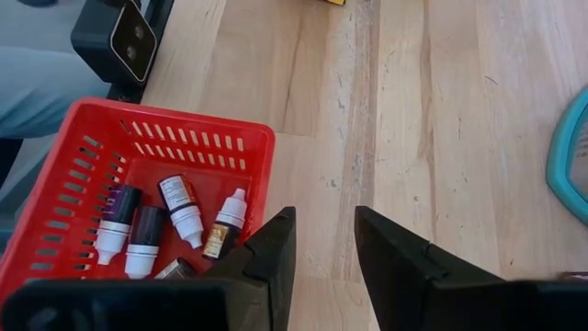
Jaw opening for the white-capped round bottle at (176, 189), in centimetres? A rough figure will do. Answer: 2 cm
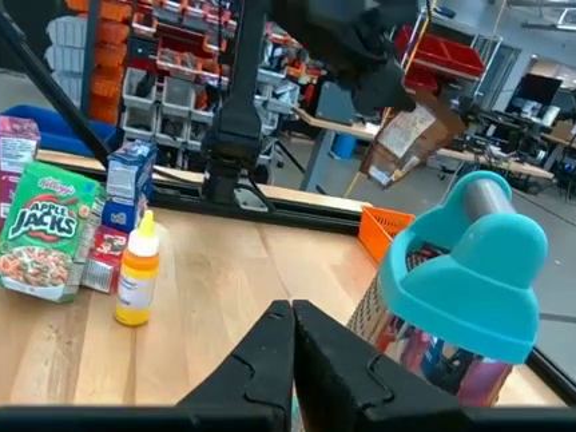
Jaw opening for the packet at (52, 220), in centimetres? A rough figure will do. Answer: 8 cm
